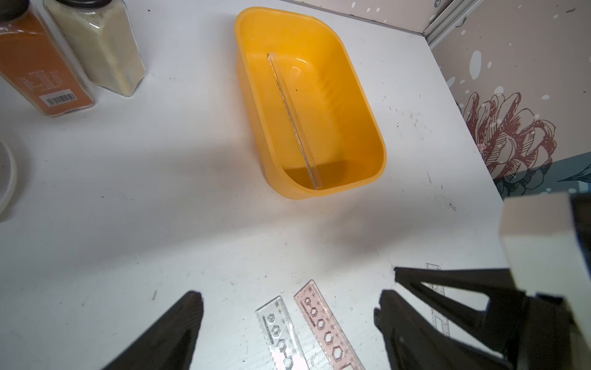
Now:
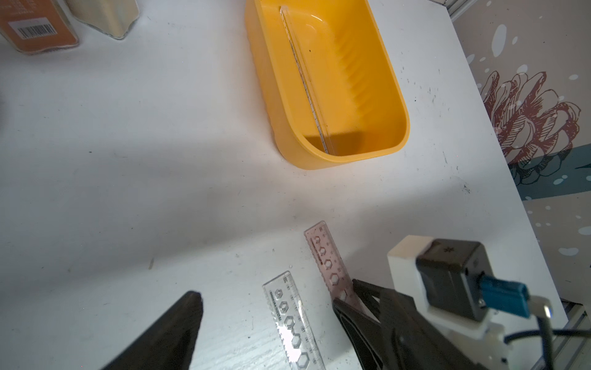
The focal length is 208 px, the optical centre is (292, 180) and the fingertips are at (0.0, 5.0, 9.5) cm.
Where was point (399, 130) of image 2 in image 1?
[377, 160]
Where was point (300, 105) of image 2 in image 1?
[286, 141]
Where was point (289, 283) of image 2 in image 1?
[281, 308]
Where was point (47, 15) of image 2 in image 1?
[70, 87]
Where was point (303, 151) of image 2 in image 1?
[288, 185]
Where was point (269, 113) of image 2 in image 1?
[259, 149]
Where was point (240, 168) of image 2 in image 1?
[233, 202]
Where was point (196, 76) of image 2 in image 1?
[194, 122]
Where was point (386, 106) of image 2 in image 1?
[365, 137]
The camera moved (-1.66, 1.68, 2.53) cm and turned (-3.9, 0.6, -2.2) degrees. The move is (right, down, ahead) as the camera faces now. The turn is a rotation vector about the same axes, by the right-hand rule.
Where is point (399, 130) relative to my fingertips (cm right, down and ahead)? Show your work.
Same point in image 1: (377, 160)
Lens distortion: small
Corrected for the turn = (377, 160) rotated by (3.9, -0.6, 2.2) degrees = (376, 149)
Disparity in x = 376 - 399 = -23 px
Pixels from centre = 376 - 292 = 84 px
Depth = (focal length * move right - pixels from centre * move ahead) / disparity = (208 * (-1.66) - 84 * 2.53) / (-23) = (-345.28 - 212.52) / (-23) = -557.8 / (-23) = 24.3 cm
Right of the camera ~ 12.5 cm
Down from the camera ~ -5.5 cm
Offset = (right, down, depth) - fingertips = (12.5, -5.5, 24.3) - (0.0, 5.0, 9.5) = (12.5, -10.5, 14.8) cm
Would the fingertips close on that exact spot? no
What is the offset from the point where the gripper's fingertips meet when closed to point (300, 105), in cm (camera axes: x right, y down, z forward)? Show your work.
Same point in image 1: (286, 141)
Lens distortion: small, but non-square pixels can throw off triangulation
Depth ~ 26.9 cm
Right of the camera ~ 1.1 cm
Down from the camera ~ -9.1 cm
Offset = (right, down, depth) - fingertips = (1.1, -9.1, 26.9) - (0.0, 5.0, 9.5) = (1.1, -14.1, 17.4) cm
Would the fingertips close on that exact spot? no
